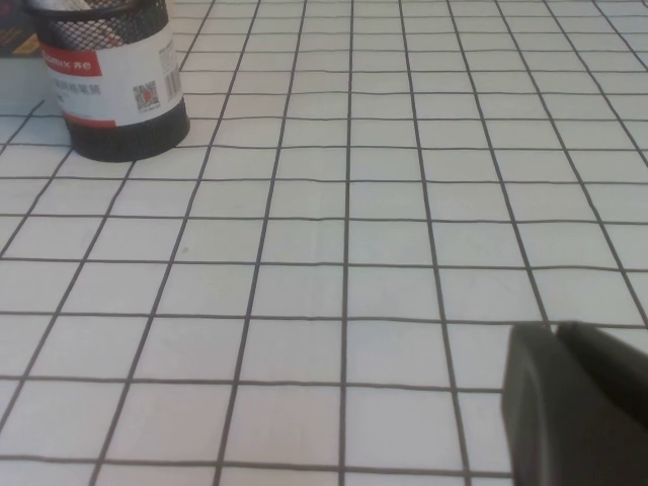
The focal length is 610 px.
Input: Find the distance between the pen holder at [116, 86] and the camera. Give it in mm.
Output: 381
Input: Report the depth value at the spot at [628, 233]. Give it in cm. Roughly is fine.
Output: 34
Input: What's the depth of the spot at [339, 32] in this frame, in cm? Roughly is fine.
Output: 57
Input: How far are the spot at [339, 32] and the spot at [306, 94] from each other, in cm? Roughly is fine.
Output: 12
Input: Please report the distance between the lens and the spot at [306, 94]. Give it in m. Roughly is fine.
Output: 0.48
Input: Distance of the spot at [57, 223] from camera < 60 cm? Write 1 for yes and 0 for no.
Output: 1
